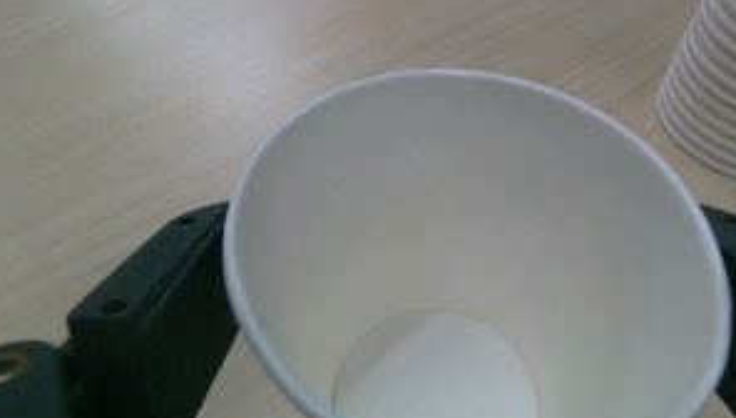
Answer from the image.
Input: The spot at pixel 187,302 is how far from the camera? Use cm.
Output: About 7.5 cm.
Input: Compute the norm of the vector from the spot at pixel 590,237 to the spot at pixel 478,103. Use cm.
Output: About 3.2 cm.
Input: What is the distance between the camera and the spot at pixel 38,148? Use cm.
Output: About 21.0 cm.
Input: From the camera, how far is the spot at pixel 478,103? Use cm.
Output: About 10.0 cm.
